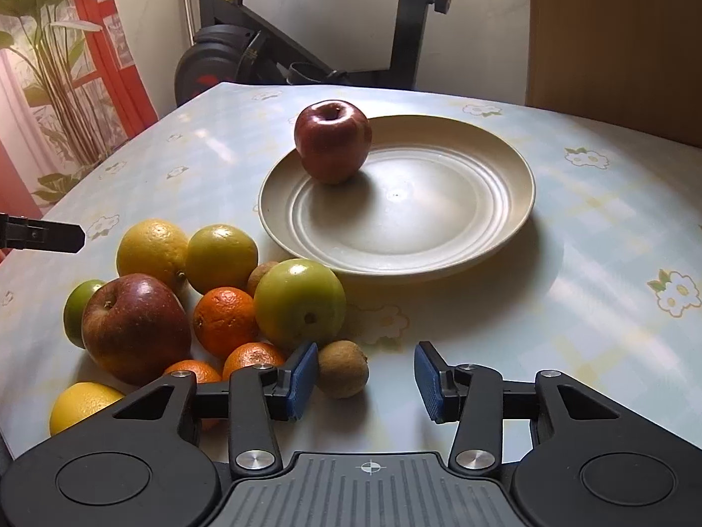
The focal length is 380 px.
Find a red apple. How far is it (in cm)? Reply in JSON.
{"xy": [332, 132], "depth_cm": 26.0}
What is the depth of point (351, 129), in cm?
26.3
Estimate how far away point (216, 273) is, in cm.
20.6
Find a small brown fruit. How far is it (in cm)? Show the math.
Pixel: (343, 363)
Opposite edges: (342, 340), (342, 397)
Size in the image = 397 - 340 = 57 px
Actual size ≈ 2.7 cm
Distance = focal length · actual size / size in the image = 380 · 2.7 / 57 = 18.0 cm
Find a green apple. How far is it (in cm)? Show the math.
Pixel: (301, 304)
Opposite edges: (255, 314), (344, 292)
Size in the image = √((344 - 255)² + (314 - 292)²) = 92 px
Actual size ≈ 4.6 cm
Distance = focal length · actual size / size in the image = 380 · 4.6 / 92 = 19.0 cm
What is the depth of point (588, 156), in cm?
30.3
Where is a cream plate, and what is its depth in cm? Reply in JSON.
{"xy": [440, 193], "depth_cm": 27.3}
